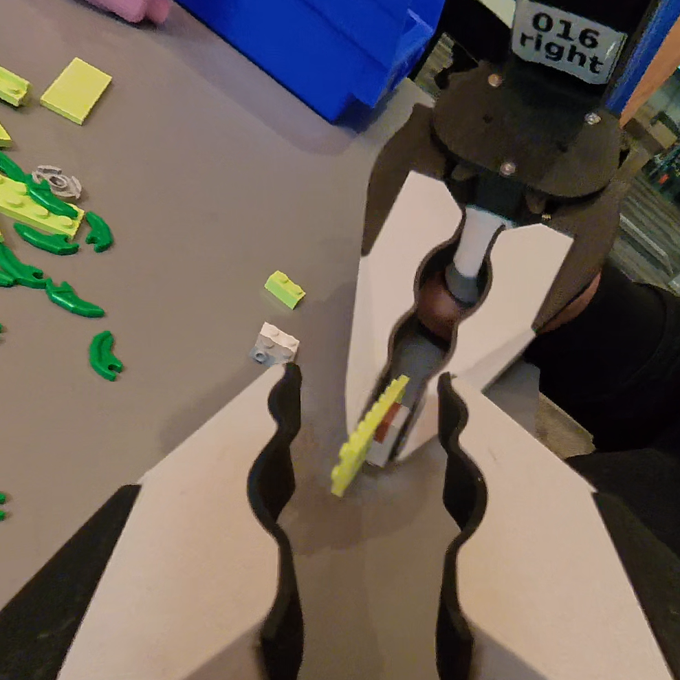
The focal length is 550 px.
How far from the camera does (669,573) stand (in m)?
0.07

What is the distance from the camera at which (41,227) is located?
21.3cm

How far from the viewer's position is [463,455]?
9.9 cm

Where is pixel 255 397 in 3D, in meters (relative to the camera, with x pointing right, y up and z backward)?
(-0.017, -0.014, -0.120)

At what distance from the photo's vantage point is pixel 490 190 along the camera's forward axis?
220 mm

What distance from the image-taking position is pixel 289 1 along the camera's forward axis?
0.39 metres

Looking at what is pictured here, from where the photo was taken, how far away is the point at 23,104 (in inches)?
10.07

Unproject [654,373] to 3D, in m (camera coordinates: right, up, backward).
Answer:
(0.178, -0.021, -0.299)

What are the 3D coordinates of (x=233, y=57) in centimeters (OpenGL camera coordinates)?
(-6.6, 17.7, -40.5)

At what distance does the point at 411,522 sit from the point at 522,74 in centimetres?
18.0

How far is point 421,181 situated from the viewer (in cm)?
21.6

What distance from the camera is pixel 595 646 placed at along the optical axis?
0.06 metres

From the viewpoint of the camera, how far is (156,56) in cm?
34.8
